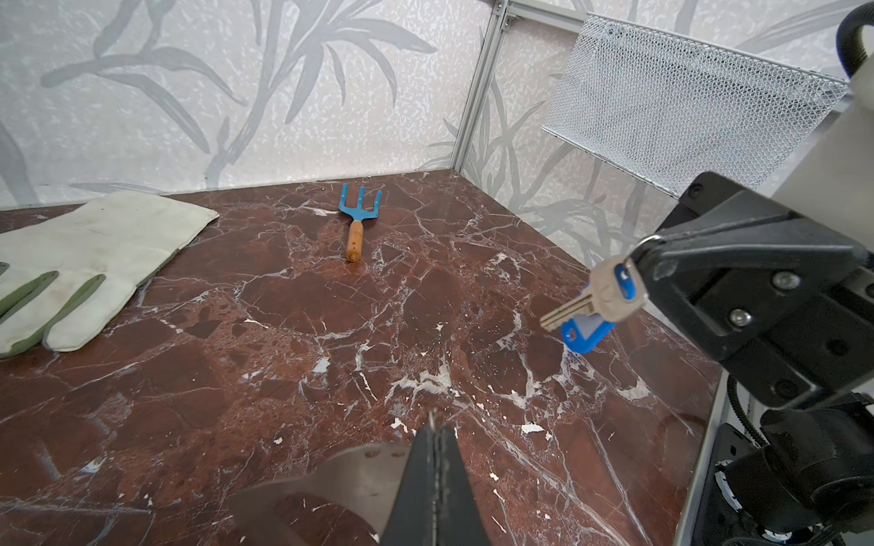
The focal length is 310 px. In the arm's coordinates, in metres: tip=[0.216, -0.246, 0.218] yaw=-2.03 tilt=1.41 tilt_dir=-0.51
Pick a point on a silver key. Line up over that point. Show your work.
Silver key: at (581, 303)
Spot straight below the gripper: below the picture
Gap right in the picture ≈ 0.058 m
Gap up in the picture ≈ 0.050 m
Picture right, in the arm's axes = (cos(yaw), sin(yaw)) = (cos(-2.03), sin(-2.03)) = (-0.443, -0.896)
Picture up, in the arm's axes = (-sin(yaw), cos(yaw)) = (0.896, -0.443)
Move = gap right × picture right + gap up × picture up = 0.058 × (-0.443, -0.896) + 0.050 × (0.896, -0.443) = (0.019, -0.074) m
Target = tip + move = (0.216, -0.246) + (0.019, -0.074) = (0.235, -0.320) m
Length of the move = √(0.019² + (-0.074)²) = 0.076 m
Already lined up (within 0.02 m)? 0.076 ≥ 0.02, so no
